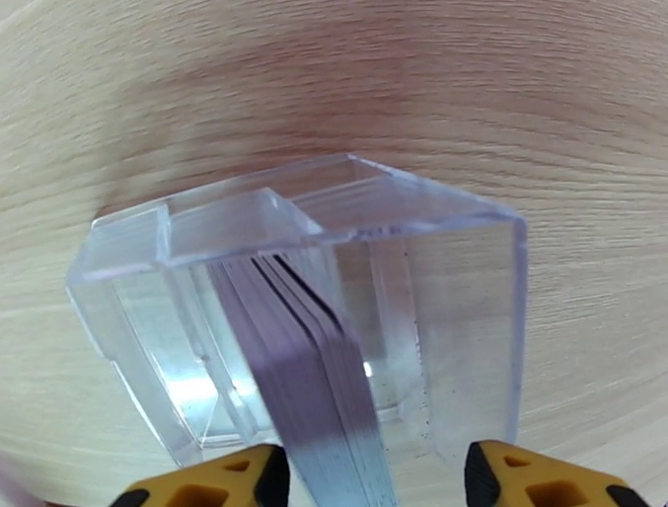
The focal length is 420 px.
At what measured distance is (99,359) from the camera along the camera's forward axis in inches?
5.78

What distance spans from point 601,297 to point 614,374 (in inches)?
2.15

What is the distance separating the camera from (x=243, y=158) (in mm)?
121

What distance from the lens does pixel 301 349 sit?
2.93 inches

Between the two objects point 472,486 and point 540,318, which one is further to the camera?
point 540,318

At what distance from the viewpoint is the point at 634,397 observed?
0.176 meters

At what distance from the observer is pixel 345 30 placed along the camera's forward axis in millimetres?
107

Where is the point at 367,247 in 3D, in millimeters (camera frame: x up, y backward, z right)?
(2, -132, 11)

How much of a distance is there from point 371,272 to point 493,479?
0.079 metres

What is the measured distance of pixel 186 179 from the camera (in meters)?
0.122

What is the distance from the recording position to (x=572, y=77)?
113mm

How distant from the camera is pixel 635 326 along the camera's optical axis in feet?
0.511

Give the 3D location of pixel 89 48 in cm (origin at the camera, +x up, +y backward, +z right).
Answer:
(6.6, -10.2, -8.1)

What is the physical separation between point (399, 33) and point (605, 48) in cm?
7.7

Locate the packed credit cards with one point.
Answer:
[309,381]

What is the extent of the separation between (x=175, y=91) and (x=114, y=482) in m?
0.206

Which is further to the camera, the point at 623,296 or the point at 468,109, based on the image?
the point at 623,296
